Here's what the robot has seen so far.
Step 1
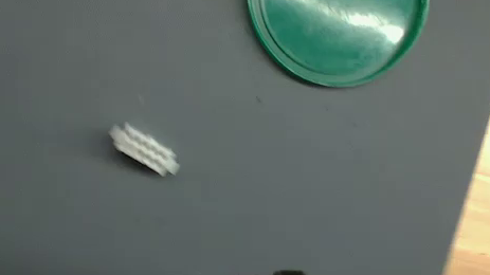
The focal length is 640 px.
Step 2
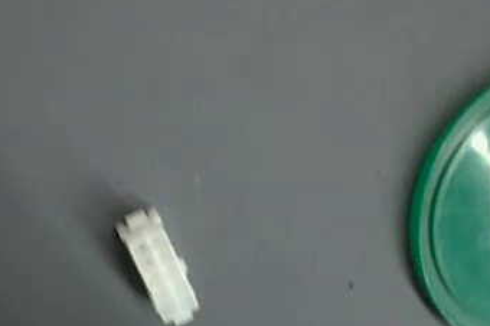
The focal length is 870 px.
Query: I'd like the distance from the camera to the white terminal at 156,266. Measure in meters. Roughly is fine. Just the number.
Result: 0.22
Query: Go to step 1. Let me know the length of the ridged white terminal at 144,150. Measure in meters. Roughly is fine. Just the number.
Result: 0.04
